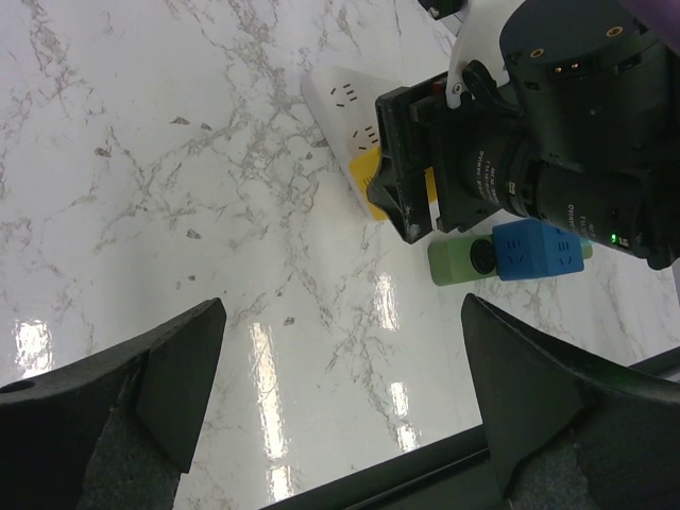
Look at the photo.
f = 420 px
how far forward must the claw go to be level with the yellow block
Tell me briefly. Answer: The yellow block is 203 millimetres ahead.
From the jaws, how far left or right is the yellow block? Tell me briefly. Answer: 16 millimetres to the right to line up with the yellow block.
